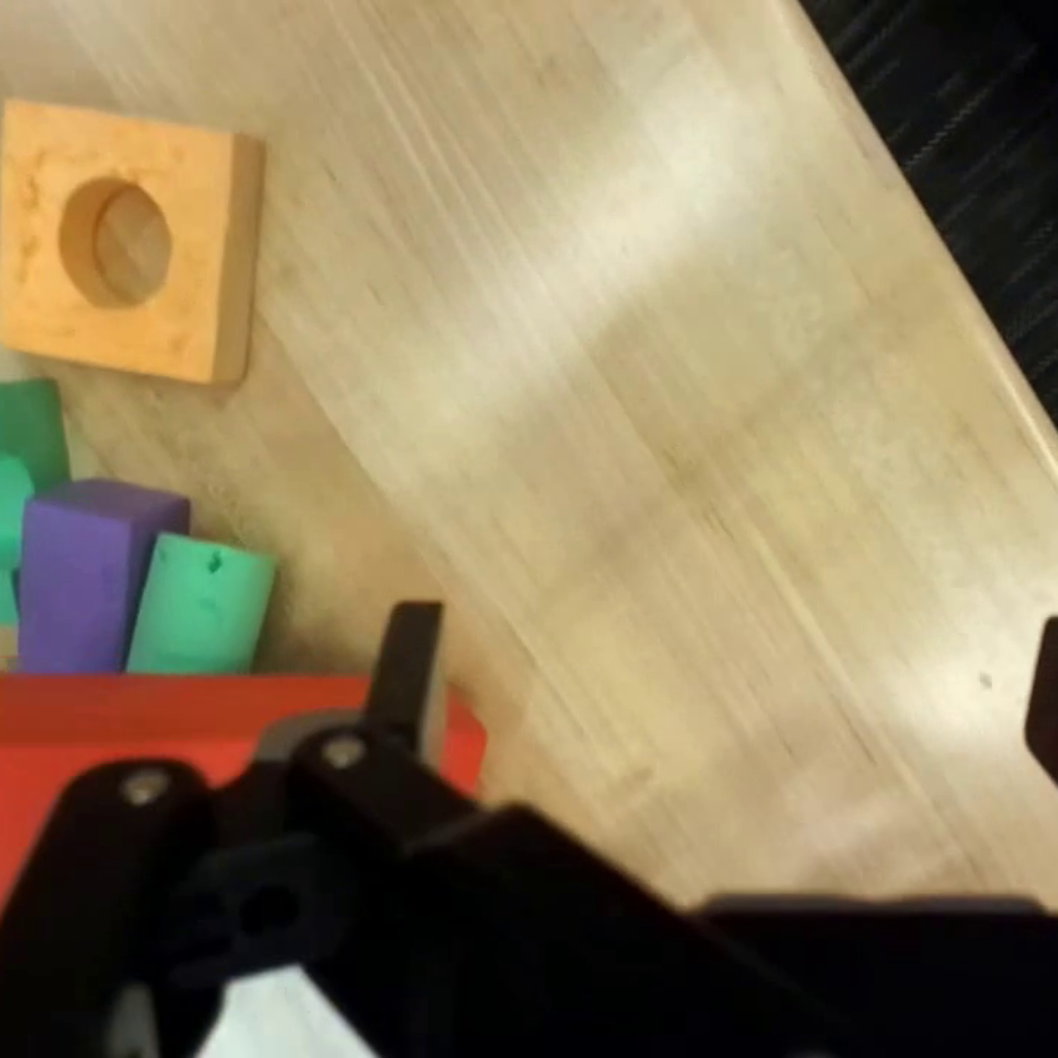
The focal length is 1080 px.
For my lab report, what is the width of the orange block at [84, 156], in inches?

3.1 in.

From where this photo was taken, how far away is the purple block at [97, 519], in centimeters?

32.8 cm.

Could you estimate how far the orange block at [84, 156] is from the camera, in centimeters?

32.4 cm.

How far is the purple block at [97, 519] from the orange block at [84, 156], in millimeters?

109 mm.

